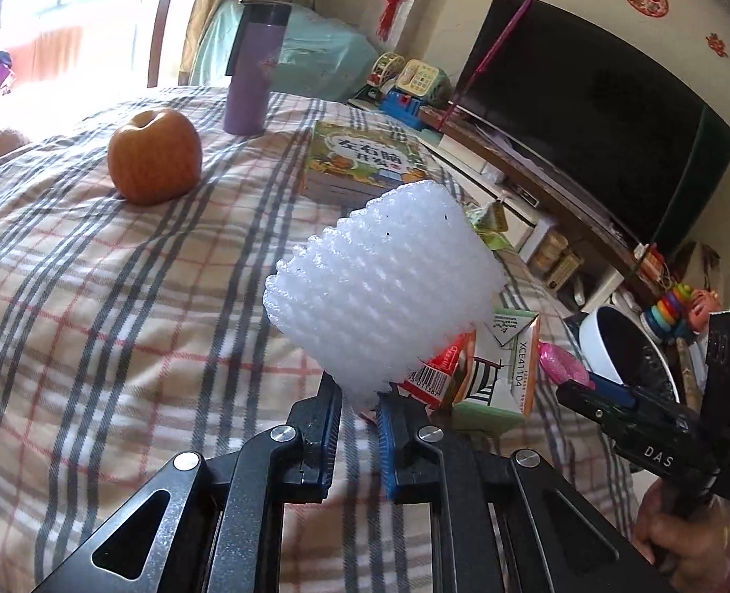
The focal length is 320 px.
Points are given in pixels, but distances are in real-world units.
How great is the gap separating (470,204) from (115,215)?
1.399 ft

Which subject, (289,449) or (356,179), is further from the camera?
(356,179)

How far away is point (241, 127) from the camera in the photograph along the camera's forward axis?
1.210 feet

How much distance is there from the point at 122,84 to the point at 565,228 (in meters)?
3.001

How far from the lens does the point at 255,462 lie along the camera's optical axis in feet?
0.213

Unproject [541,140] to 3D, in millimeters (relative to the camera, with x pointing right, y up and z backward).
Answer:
(766, 668, -1099)

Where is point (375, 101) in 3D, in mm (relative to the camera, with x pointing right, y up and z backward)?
(66, 1070, -1516)

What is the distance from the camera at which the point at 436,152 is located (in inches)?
49.77

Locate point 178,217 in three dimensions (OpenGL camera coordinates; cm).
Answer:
(-15.5, 6.6, -22.8)

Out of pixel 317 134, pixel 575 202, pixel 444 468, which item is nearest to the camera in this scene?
pixel 444 468

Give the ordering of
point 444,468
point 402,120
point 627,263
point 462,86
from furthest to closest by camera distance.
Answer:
point 402,120 > point 462,86 > point 627,263 > point 444,468

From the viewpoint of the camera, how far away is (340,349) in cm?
9.7

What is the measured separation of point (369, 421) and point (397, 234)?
10.8cm

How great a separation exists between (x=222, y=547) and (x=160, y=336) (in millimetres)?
150

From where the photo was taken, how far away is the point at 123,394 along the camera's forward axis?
12.7cm

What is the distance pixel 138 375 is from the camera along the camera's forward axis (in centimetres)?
13.7

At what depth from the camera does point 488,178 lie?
119.2 cm

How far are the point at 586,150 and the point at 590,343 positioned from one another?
3.750 ft

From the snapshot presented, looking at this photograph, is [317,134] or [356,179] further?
[317,134]

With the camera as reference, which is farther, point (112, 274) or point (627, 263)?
point (627, 263)

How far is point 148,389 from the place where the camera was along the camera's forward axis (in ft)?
0.444

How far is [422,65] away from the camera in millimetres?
1274

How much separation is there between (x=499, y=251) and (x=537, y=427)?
22.1cm
